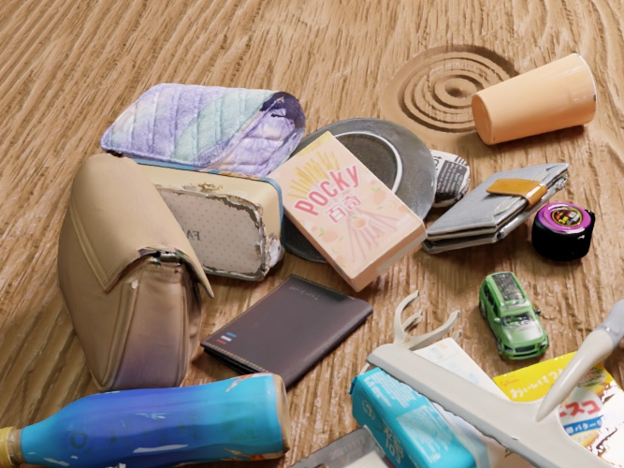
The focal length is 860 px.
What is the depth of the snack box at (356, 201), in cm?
80.4
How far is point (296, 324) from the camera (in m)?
0.74
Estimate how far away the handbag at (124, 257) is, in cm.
71.4
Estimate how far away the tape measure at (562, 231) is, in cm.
81.1
